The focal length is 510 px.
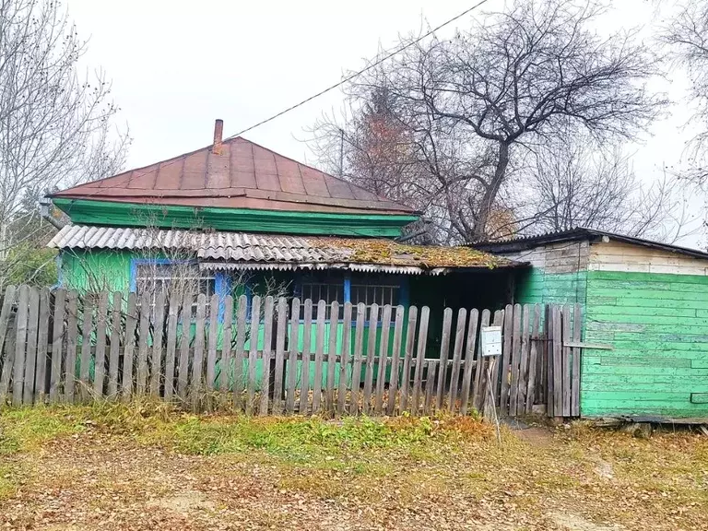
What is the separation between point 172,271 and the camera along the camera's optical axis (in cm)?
746

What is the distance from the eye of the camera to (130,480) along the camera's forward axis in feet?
14.4

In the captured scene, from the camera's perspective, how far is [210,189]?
11.0 m

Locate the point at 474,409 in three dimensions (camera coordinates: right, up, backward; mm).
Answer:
(1590, -1914, -6912)

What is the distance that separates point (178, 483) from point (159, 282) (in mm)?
5055

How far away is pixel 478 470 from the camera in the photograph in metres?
5.29

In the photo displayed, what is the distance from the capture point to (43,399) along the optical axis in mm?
6227

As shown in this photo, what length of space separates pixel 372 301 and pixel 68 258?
571cm

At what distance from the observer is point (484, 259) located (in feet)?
30.0

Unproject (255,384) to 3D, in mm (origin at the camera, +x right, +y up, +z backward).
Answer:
(-1260, -1527, -6530)

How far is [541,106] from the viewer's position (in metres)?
16.2

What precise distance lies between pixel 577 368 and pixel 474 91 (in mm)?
11233

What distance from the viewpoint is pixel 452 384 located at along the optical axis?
6866 millimetres

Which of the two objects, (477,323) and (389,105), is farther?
(389,105)

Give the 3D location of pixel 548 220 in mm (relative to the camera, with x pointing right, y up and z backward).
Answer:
(7044, 1624, -18995)

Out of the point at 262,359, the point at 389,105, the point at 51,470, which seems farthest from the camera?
the point at 389,105

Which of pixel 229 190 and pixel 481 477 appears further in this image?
pixel 229 190

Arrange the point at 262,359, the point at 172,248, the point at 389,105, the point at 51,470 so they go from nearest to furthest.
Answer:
the point at 51,470 < the point at 262,359 < the point at 172,248 < the point at 389,105

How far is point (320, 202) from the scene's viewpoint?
11.4 m

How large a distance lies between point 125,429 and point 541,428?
542 cm

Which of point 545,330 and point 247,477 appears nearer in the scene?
point 247,477

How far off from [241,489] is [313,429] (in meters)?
1.83

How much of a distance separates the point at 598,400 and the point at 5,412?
25.5ft
